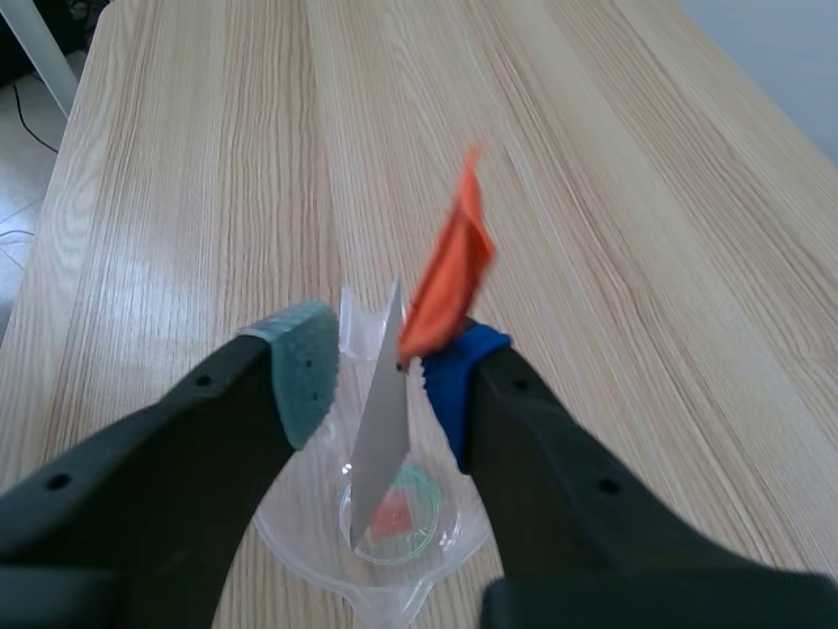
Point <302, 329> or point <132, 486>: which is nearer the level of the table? It's point <302, 329>.
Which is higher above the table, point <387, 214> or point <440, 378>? It's point <440, 378>.
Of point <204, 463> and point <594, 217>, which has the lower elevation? It's point <594, 217>.
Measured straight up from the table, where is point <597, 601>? Its height is 21.4 centimetres.
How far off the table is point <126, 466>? It's 19.6 centimetres up.
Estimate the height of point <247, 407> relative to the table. Its height is 17.5 centimetres.
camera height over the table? The camera is at 26.3 centimetres.
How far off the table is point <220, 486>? It's 17.3 centimetres up.
